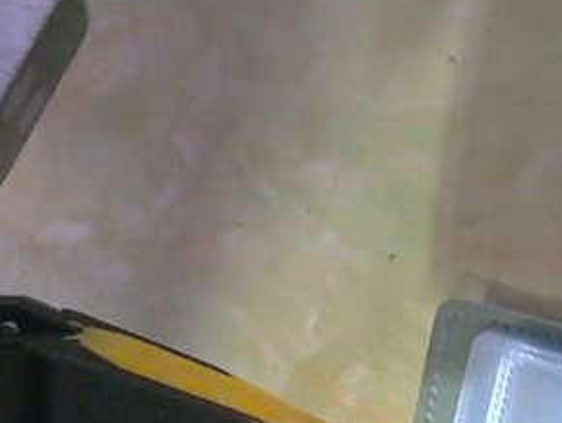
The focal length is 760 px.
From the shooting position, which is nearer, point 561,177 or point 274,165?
point 561,177

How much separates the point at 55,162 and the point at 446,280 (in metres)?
0.16

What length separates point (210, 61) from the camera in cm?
22.6

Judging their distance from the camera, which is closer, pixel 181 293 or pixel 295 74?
pixel 295 74

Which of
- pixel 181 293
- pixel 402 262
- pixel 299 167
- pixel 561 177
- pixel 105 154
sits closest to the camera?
pixel 561 177

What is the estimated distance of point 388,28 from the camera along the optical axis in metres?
0.19

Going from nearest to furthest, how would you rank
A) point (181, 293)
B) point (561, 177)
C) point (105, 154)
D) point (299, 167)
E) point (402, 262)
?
1. point (561, 177)
2. point (402, 262)
3. point (299, 167)
4. point (181, 293)
5. point (105, 154)

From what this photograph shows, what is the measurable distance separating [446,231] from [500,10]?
0.05 m

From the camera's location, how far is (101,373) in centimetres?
12.0

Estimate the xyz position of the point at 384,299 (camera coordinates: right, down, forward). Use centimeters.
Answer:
(2.5, 2.1, 18.1)

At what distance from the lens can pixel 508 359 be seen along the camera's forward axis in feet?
0.48

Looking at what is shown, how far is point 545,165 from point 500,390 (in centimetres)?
4.8

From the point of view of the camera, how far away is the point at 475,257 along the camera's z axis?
0.17 m

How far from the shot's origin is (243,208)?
8.39 inches

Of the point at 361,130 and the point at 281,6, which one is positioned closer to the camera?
the point at 361,130

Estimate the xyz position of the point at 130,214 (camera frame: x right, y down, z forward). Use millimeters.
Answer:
(-47, 1, 245)

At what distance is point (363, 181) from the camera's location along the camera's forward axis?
0.19 meters

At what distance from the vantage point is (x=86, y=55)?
0.27m

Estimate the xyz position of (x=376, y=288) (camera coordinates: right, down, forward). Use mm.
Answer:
(23, 19, 182)

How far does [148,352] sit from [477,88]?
0.09m

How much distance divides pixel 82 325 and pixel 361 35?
9.7 cm

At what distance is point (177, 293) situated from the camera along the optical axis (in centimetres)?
22.8

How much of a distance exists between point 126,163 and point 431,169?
0.11 meters
